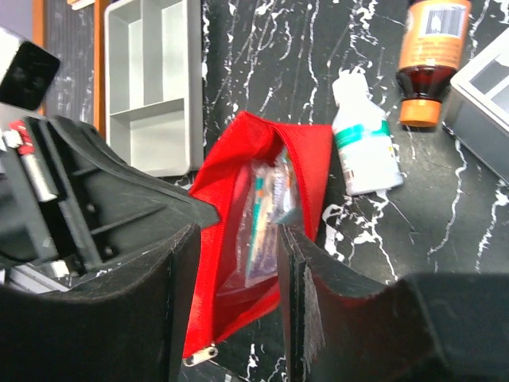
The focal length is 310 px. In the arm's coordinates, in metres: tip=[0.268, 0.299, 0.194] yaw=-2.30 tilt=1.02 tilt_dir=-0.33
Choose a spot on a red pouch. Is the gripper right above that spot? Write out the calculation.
Red pouch: pixel (253, 138)
Going straight down, the gripper lands at: (339, 216)
Gap right in the picture ~ -0.018 m
Gap up in the picture ~ 0.053 m
Picture right, in the arm's axes = (cos(yaw), sin(yaw)) = (cos(-2.30), sin(-2.30)) = (-0.666, -0.746)
Picture up, in the arm's axes = (-sin(yaw), cos(yaw)) = (0.746, -0.666)
Move = gap right * picture right + gap up * picture up = -0.018 * (-0.666, -0.746) + 0.053 * (0.746, -0.666) = (0.052, -0.022) m
Goal = tip + move = (0.268, 0.299) + (0.052, -0.022) = (0.320, 0.277) m
Length of the move = sqrt(0.052**2 + (-0.022)**2) = 0.056 m
Lined up (within 0.02 m)? 0.056 >= 0.02, so no
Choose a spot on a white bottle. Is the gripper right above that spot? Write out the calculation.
White bottle: pixel (370, 167)
Going straight down, the gripper lands at: (339, 216)
Gap right in the picture ~ 0.036 m
Gap up in the picture ~ 0.040 m
Picture right, in the arm's axes = (cos(yaw), sin(yaw)) = (cos(-2.30), sin(-2.30)) = (-0.666, -0.746)
Picture up, in the arm's axes = (-sin(yaw), cos(yaw)) = (0.746, -0.666)
Move = gap right * picture right + gap up * picture up = 0.036 * (-0.666, -0.746) + 0.040 * (0.746, -0.666) = (0.006, -0.053) m
Goal = tip + move = (0.268, 0.299) + (0.006, -0.053) = (0.274, 0.246) m
Length of the move = sqrt(0.006**2 + (-0.053)**2) = 0.053 m
Lined up (within 0.02 m)? 0.053 >= 0.02, so no
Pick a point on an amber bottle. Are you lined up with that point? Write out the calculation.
Amber bottle: pixel (437, 23)
Going straight down, the gripper lands at: (339, 216)
Gap right in the picture ~ 0.084 m
Gap up in the picture ~ 0.143 m
Picture right, in the arm's axes = (cos(yaw), sin(yaw)) = (cos(-2.30), sin(-2.30)) = (-0.666, -0.746)
Picture up, in the arm's axes = (-sin(yaw), cos(yaw)) = (0.746, -0.666)
Move = gap right * picture right + gap up * picture up = 0.084 * (-0.666, -0.746) + 0.143 * (0.746, -0.666) = (0.051, -0.158) m
Goal = tip + move = (0.268, 0.299) + (0.051, -0.158) = (0.319, 0.141) m
Length of the move = sqrt(0.051**2 + (-0.158)**2) = 0.166 m
Lined up (within 0.02 m)? 0.166 >= 0.02, so no
